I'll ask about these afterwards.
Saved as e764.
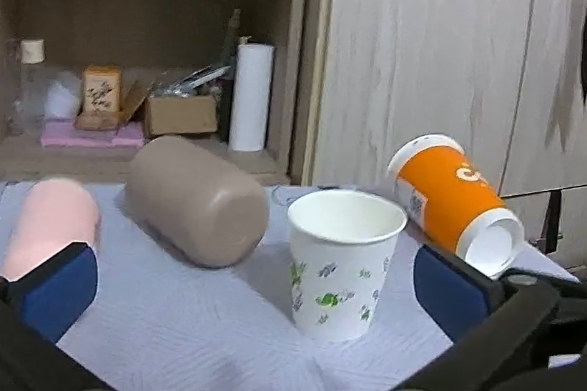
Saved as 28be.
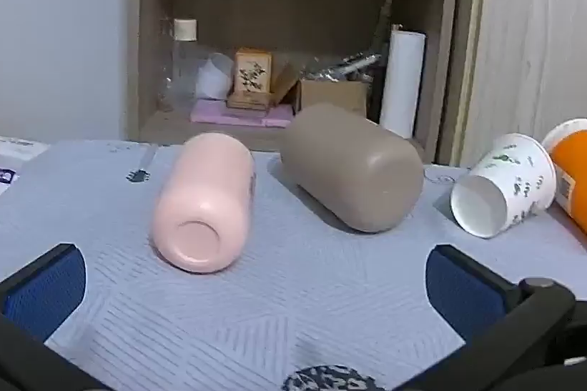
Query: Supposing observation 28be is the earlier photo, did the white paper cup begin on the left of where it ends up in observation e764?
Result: no
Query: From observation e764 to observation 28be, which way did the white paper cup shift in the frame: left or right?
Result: right
